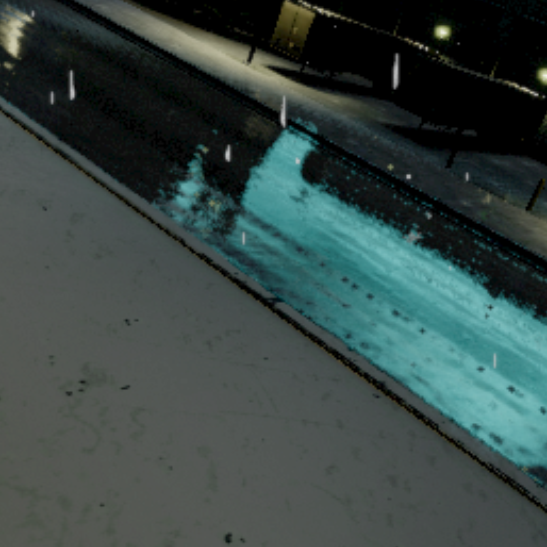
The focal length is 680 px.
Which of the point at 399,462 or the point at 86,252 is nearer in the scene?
the point at 399,462

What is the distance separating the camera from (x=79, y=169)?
6.34 ft

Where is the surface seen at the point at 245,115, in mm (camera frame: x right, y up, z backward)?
(-814, 5485, -23879)

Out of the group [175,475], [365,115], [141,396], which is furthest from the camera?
[365,115]

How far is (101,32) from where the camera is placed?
28320 mm

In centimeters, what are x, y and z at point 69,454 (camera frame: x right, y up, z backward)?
(-27, -25, -97)

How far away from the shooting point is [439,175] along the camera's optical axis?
82.1 feet

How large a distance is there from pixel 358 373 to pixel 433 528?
1.36 ft

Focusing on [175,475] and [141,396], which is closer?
[175,475]

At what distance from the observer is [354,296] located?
12.9 m

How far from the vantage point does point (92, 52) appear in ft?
80.4

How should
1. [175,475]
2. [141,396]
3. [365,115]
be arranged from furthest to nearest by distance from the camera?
[365,115]
[141,396]
[175,475]

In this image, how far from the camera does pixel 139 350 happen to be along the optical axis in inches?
49.2

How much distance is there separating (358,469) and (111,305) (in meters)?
0.57

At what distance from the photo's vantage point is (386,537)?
1010 millimetres

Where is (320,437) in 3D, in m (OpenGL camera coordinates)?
(0.09, -0.28, -1.18)

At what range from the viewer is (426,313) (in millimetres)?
13357

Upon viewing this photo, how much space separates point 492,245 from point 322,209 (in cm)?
589

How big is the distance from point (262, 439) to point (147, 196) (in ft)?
43.5

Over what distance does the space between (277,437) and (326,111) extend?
28.7m

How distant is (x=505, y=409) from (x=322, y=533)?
35.2 feet

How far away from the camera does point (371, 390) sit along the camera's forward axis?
1.37 m
